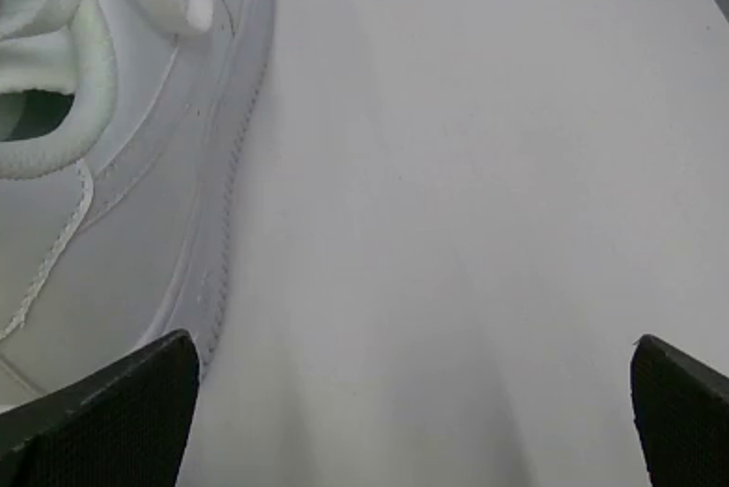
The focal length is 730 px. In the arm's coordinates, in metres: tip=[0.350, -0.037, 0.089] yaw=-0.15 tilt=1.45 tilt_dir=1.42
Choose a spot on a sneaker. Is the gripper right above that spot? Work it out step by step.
Sneaker: pixel (36, 148)
Where the gripper would land: (422, 465)
Gap right in the picture ~ -0.076 m
Gap up in the picture ~ 0.036 m
Picture right, in the arm's axes = (cos(yaw), sin(yaw)) = (cos(-0.15), sin(-0.15)) = (0.989, -0.149)
Picture up, in the arm's axes = (-sin(yaw), cos(yaw)) = (0.149, 0.989)
Move = gap right * picture right + gap up * picture up = -0.076 * (0.989, -0.149) + 0.036 * (0.149, 0.989) = (-0.070, 0.047) m
Goal = tip + move = (0.350, -0.037) + (-0.070, 0.047) = (0.280, 0.010) m
Distance to move = sqrt((-0.070)**2 + 0.047**2) = 0.084 m
Lined up (within 0.02 m)? 0.084 >= 0.02, so no
